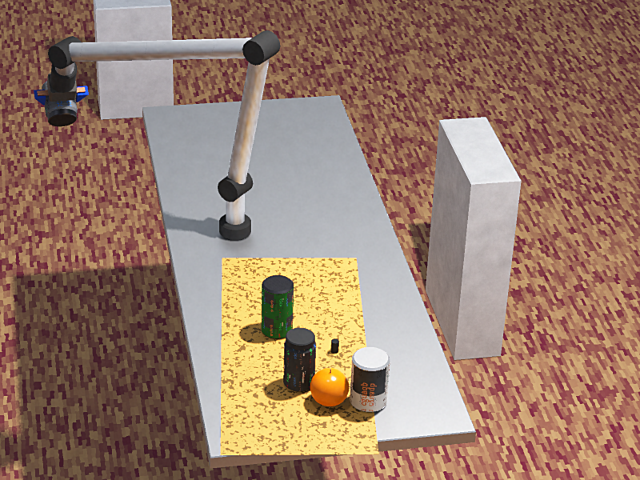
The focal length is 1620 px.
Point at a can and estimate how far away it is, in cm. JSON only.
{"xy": [277, 306], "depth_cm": 330.7}
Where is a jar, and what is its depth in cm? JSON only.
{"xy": [299, 359], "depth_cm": 316.4}
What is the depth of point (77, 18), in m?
6.440
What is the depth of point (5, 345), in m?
4.651
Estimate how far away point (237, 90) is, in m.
5.975
